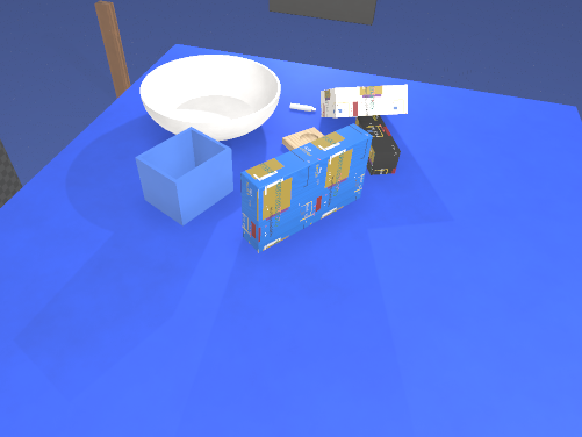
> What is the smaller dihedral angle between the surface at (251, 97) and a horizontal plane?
About 37 degrees
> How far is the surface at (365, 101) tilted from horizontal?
About 59 degrees
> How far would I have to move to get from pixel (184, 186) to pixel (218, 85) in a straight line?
About 346 mm
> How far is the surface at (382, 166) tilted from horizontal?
About 90 degrees
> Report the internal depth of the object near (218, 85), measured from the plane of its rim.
About 59 mm
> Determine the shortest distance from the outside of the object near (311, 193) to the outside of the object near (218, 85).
About 149 mm
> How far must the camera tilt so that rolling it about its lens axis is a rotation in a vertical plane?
About 44 degrees
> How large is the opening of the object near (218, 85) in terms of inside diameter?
About 223 mm
